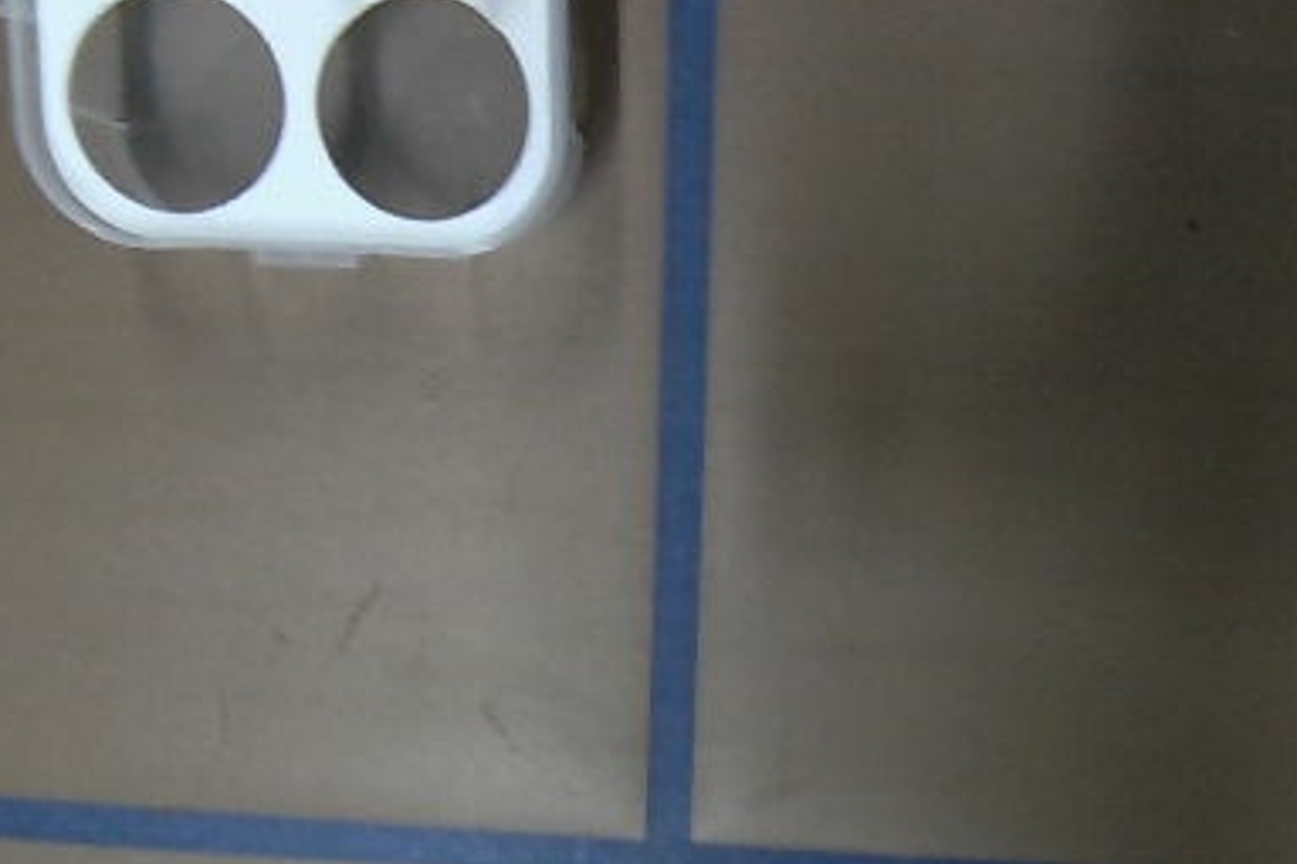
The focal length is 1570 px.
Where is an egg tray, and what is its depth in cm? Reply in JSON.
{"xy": [242, 79], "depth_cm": 32.2}
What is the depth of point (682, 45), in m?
0.316
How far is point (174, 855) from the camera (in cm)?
35.3
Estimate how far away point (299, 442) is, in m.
0.335
